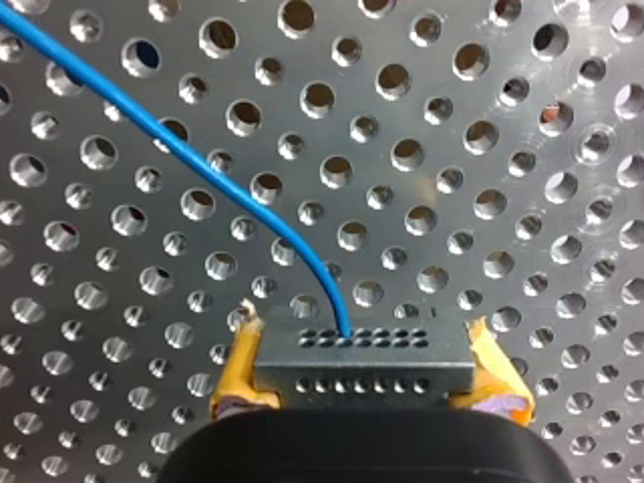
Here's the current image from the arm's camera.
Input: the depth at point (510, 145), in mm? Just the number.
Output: 164
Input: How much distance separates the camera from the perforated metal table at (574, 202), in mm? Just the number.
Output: 171
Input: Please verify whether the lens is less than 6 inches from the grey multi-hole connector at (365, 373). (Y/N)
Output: Y
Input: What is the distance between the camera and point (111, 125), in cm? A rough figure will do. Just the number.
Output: 16
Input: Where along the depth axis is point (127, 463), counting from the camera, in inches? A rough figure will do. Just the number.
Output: 8
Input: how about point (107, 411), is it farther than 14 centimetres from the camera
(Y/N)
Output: Y
